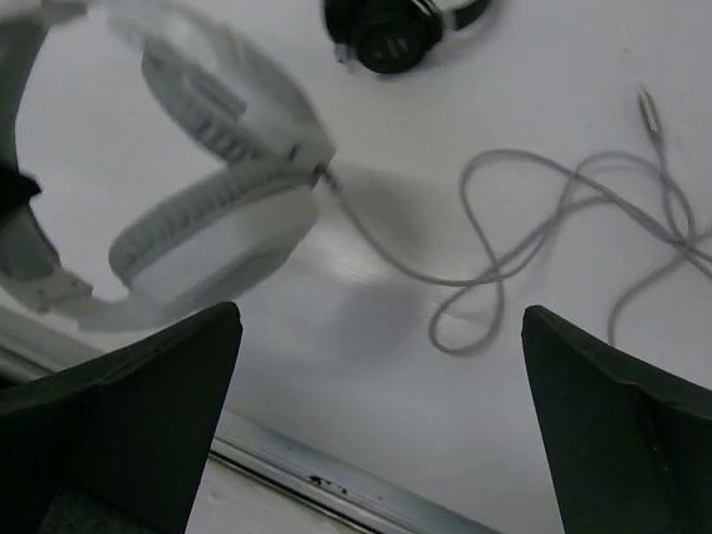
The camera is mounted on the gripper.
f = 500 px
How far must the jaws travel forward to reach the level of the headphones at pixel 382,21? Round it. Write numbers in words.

thirteen inches

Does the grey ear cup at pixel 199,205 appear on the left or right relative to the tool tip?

left

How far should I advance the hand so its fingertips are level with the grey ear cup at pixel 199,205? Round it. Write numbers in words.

four inches

